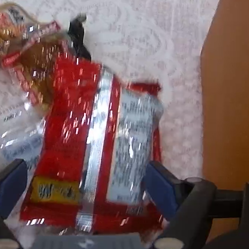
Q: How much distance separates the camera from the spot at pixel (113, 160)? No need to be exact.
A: 17 cm, roughly.
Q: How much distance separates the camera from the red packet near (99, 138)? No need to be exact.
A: 17 cm, roughly.
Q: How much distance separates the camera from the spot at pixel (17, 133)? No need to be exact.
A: 21 cm, roughly.
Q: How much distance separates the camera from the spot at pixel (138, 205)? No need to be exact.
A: 16 cm, roughly.
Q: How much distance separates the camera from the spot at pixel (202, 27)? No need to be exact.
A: 35 cm, roughly.
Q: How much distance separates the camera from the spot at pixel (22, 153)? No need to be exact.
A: 19 cm, roughly.
